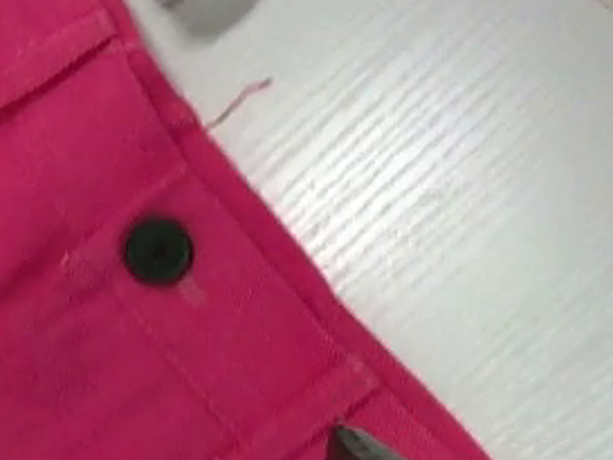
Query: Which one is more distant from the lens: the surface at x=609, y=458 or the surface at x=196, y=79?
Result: The surface at x=196, y=79
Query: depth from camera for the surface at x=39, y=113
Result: Approx. 27.0 centimeters
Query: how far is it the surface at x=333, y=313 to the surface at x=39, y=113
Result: Approx. 10.9 centimeters
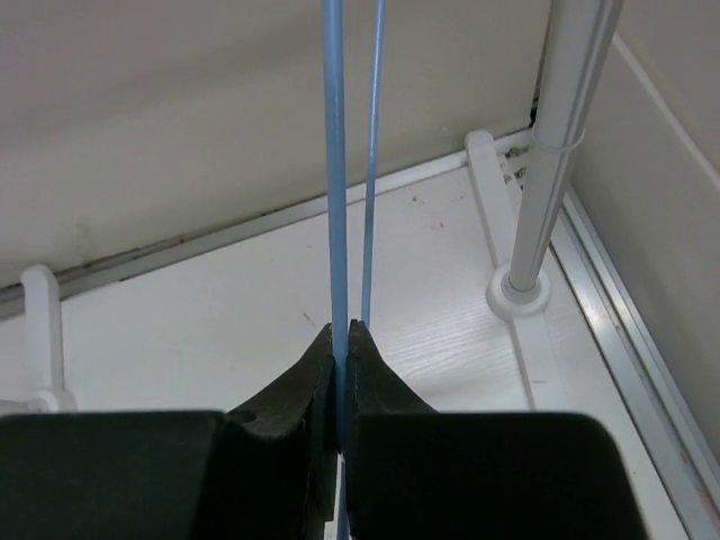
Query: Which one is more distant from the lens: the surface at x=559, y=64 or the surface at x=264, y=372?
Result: The surface at x=264, y=372
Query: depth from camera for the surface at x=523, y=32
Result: Approx. 39.7 centimeters
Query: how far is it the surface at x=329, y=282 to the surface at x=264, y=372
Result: Approx. 11.6 centimeters
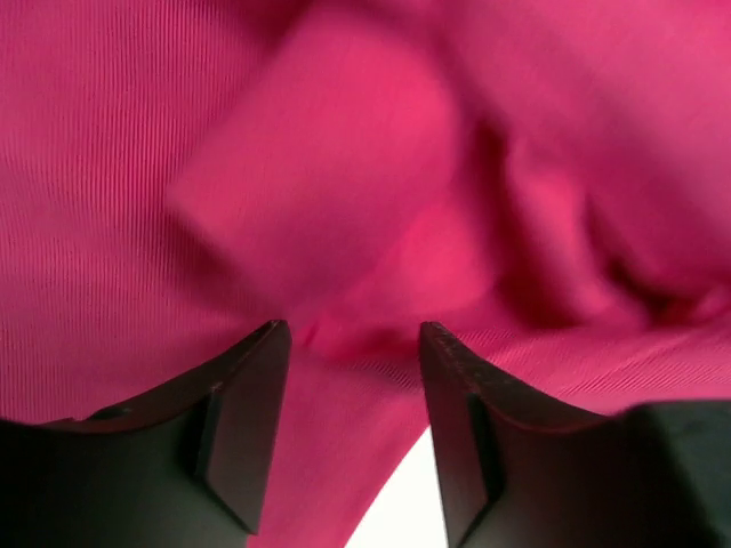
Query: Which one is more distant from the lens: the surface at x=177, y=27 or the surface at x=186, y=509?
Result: The surface at x=177, y=27
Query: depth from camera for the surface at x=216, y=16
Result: Approx. 14.6 centimeters
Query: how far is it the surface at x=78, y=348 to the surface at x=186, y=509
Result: Approx. 11.0 centimeters
